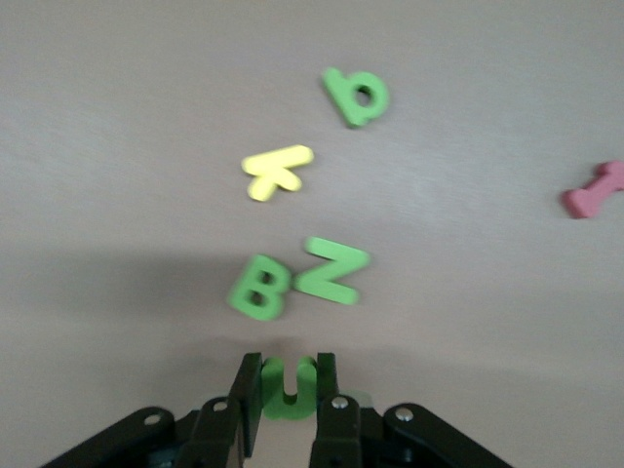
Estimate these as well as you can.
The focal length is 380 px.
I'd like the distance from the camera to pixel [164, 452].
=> Maybe 10 centimeters.
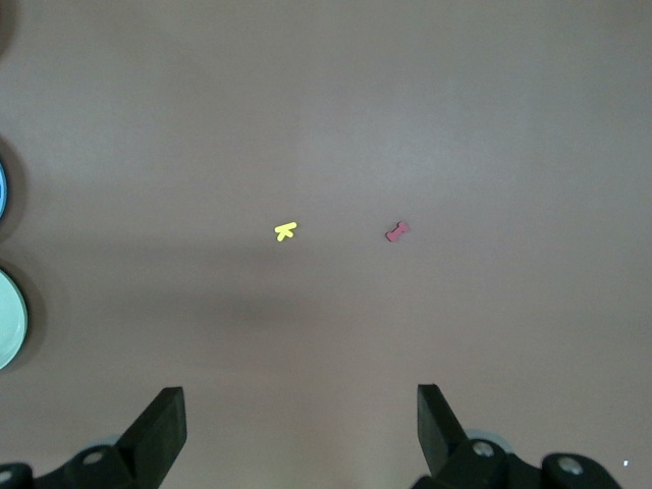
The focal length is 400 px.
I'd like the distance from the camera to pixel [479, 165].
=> Maybe 58 centimeters.
